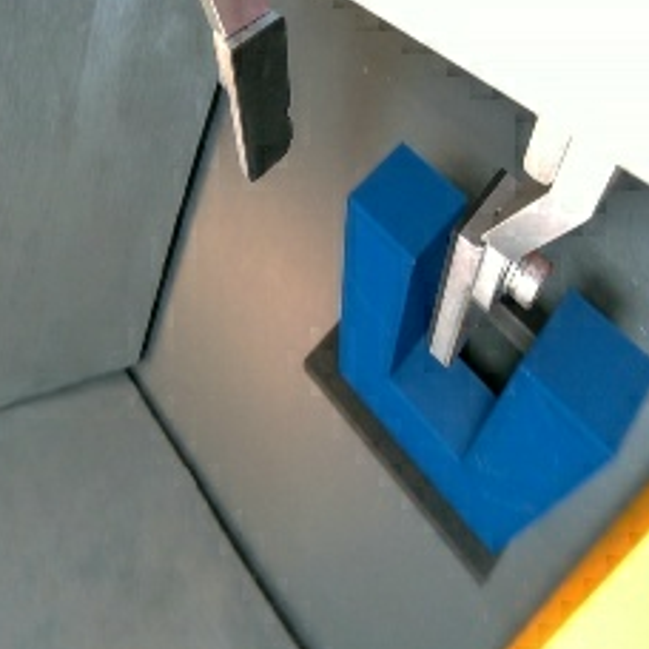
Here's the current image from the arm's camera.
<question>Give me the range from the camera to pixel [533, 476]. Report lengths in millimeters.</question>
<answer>150</answer>
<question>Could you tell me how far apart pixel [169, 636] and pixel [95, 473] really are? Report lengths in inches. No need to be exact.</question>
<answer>5</answer>
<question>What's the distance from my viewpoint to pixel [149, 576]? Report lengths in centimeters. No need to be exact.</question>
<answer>33</answer>
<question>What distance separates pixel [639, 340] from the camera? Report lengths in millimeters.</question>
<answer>189</answer>
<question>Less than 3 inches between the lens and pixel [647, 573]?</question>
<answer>No</answer>
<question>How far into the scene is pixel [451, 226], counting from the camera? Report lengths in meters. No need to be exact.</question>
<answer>0.16</answer>
